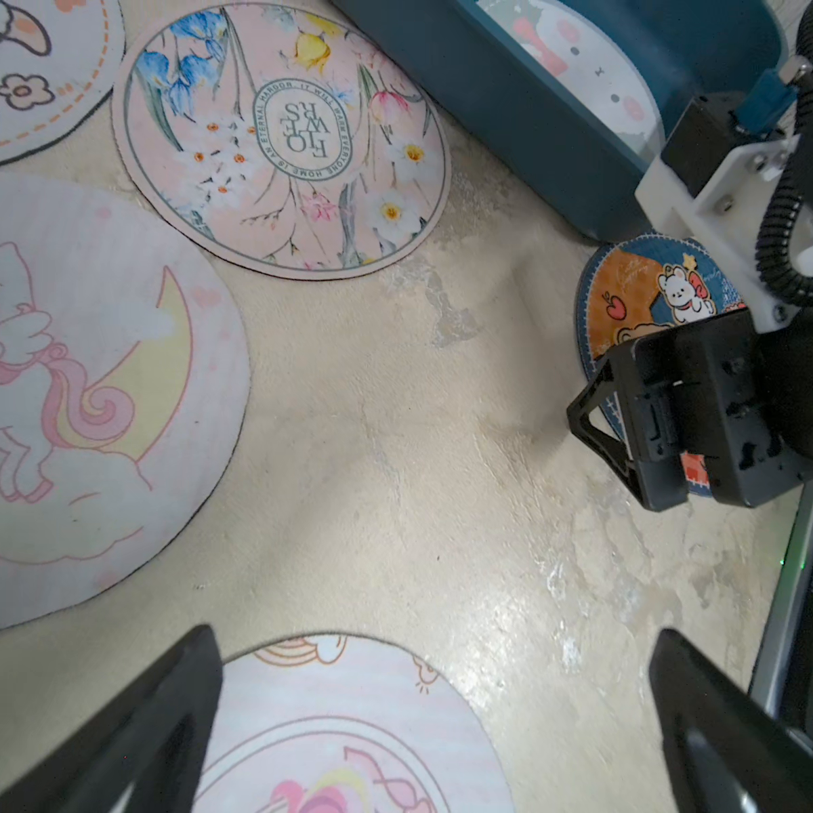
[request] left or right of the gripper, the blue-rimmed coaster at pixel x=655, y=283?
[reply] The blue-rimmed coaster at pixel x=655, y=283? right.
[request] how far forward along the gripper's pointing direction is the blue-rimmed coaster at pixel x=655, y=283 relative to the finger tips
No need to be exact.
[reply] Roughly 25 cm ahead of the tips.
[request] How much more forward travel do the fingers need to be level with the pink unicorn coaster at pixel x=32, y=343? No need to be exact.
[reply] Around 11 cm forward.
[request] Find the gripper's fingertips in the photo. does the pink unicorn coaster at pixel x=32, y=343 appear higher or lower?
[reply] In the photo, the pink unicorn coaster at pixel x=32, y=343 appears higher than the gripper's fingertips.
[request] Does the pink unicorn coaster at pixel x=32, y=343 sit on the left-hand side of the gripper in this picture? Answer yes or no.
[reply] Yes.
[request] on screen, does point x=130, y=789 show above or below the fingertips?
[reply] In the camera image, point x=130, y=789 is below the fingertips.
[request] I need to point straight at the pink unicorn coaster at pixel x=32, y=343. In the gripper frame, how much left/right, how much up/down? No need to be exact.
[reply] It's 17 cm left and 2 cm up.
